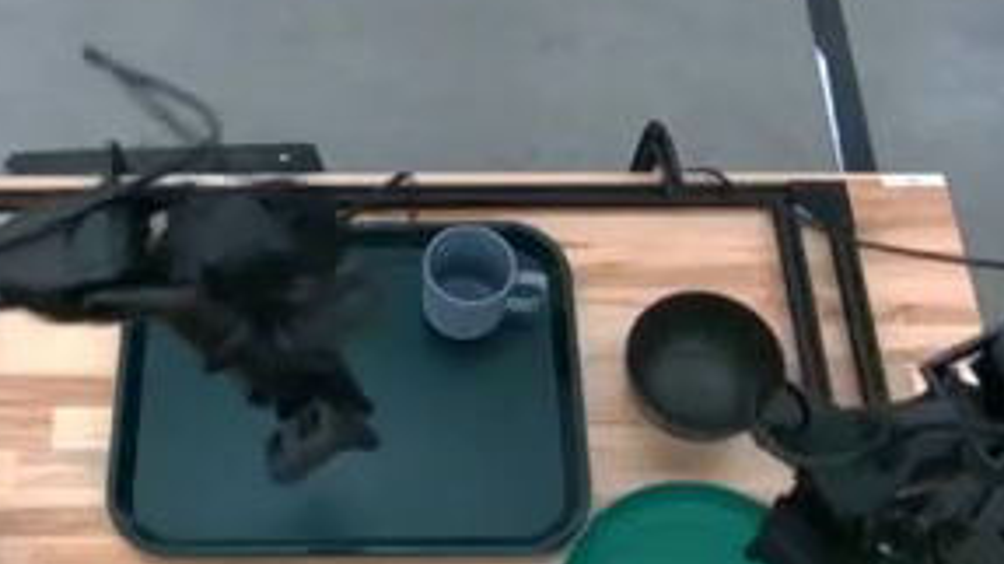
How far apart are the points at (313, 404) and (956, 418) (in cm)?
38.5
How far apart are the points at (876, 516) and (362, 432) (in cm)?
35.2
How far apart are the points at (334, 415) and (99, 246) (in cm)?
17.7
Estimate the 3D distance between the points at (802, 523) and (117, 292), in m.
0.466
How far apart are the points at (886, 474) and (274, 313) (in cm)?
38.0
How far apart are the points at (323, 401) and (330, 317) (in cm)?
5.4
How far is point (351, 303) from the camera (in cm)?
70.4
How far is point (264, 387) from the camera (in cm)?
73.9
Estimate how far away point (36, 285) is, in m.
0.628
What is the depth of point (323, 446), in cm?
68.6
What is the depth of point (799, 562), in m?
0.721
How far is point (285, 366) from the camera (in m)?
0.729
